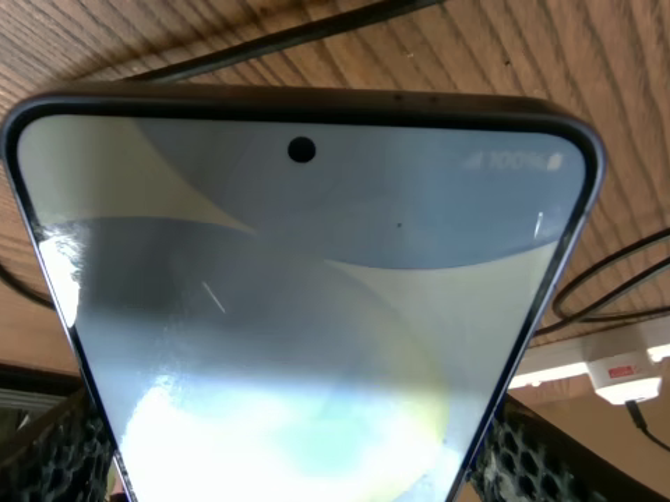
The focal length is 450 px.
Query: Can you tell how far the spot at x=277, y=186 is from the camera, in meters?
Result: About 0.060 meters.
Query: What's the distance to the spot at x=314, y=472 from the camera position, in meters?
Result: Roughly 0.095 meters from the viewpoint.
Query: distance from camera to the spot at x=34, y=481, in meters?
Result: Estimated at 0.062 meters.
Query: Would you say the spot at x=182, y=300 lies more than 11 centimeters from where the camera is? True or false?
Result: false
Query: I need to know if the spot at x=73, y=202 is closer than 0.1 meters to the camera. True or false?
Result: true
